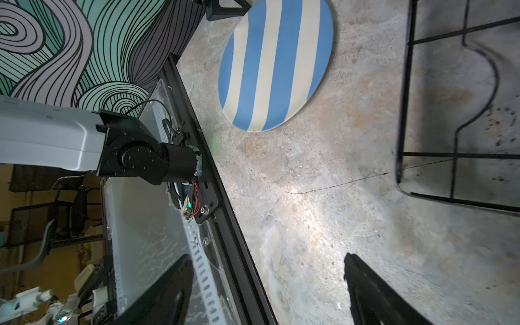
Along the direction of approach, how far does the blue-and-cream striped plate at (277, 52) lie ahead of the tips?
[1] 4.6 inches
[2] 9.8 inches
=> 2
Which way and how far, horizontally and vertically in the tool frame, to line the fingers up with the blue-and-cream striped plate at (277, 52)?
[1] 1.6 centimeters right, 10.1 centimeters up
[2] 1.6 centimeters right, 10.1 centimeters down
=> 1
